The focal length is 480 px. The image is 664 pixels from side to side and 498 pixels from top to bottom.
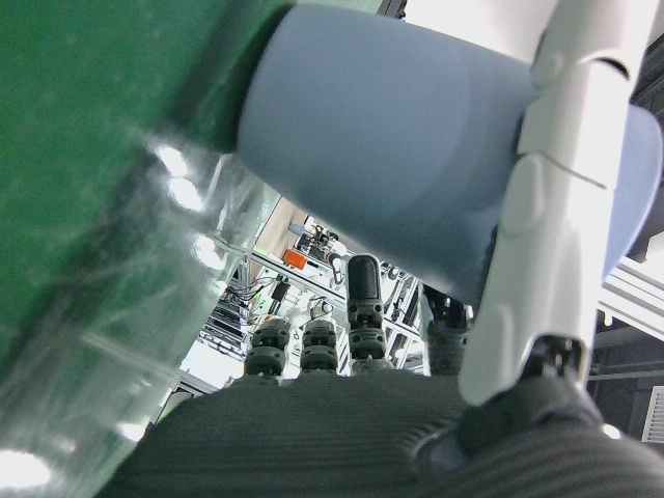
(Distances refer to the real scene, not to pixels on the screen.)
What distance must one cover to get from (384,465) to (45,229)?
2.43 inches

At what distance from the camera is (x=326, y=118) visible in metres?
0.116

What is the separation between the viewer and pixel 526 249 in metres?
0.074

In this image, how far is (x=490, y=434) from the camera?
0.072m

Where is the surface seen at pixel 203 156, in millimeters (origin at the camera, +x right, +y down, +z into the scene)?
(-32, -24, 118)

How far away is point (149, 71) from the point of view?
7.4cm

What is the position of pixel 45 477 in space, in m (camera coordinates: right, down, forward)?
(-0.073, 0.057, 0.121)

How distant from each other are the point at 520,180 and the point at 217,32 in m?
0.061

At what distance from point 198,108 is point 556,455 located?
89mm

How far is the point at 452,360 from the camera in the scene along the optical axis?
16.2 cm

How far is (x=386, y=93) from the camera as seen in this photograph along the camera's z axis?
0.112 m

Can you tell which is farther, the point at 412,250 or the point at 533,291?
the point at 412,250

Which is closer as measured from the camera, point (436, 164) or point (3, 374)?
point (3, 374)

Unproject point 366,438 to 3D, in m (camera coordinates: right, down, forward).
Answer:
(0.006, 0.031, 0.081)

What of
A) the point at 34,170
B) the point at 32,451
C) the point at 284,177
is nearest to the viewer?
the point at 34,170

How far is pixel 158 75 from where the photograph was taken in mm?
77

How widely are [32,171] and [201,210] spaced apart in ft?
0.261

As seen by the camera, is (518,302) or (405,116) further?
(405,116)

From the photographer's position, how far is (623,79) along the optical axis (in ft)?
0.257

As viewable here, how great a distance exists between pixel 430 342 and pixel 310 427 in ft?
0.299

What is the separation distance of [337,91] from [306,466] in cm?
8.2

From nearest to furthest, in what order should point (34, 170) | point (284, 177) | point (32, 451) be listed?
point (34, 170) < point (32, 451) < point (284, 177)

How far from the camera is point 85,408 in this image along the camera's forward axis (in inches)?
5.02
